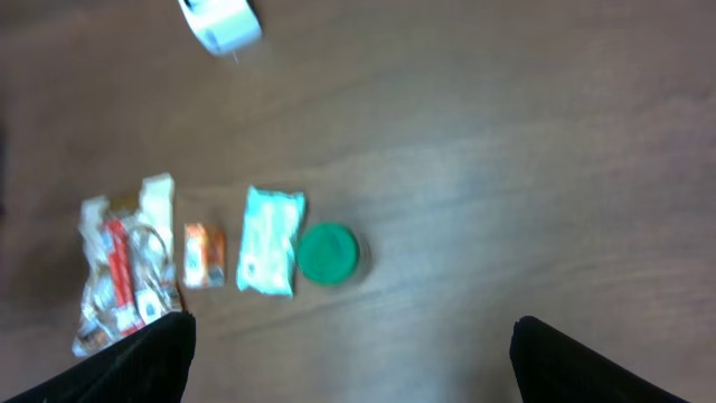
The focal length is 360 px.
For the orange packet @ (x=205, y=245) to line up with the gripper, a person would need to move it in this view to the right.
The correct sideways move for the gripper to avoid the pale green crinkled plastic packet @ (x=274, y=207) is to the right.
